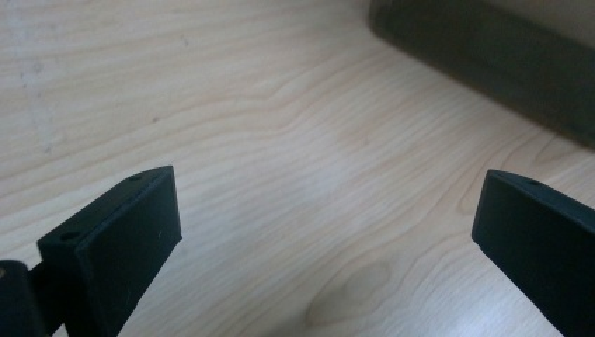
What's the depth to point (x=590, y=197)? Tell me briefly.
Point (x=590, y=197) sits about 17.2cm away.
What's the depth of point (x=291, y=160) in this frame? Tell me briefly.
It's 16.8cm away.
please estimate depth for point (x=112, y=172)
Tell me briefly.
About 15.6cm from the camera.
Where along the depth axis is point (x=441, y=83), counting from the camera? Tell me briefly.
That's 21.2cm.
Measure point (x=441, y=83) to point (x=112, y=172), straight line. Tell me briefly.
I get 21.2cm.
